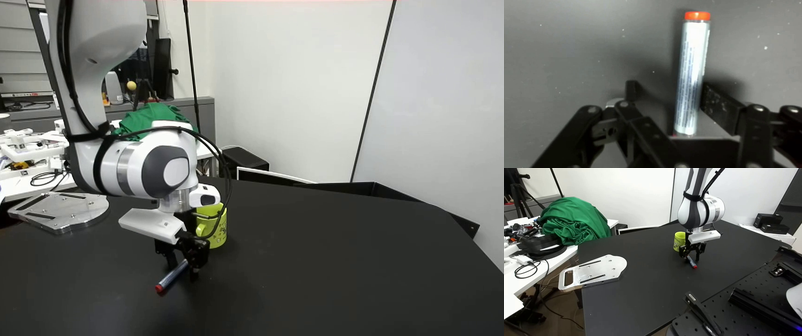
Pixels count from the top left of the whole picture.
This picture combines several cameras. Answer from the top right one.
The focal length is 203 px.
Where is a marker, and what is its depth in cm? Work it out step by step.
Pixel: (692, 79)
Edges: (679, 72), (704, 74)
Span in the image = sqrt((704 - 679)^2 + (74 - 72)^2) = 25 px
Physical span ≈ 1.8 cm
Distance from the camera = focal length * physical span / span in the image = 203 * 1.8 / 25 = 14.6 cm
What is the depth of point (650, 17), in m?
0.156
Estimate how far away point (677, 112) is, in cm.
15.8
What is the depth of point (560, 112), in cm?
18.0
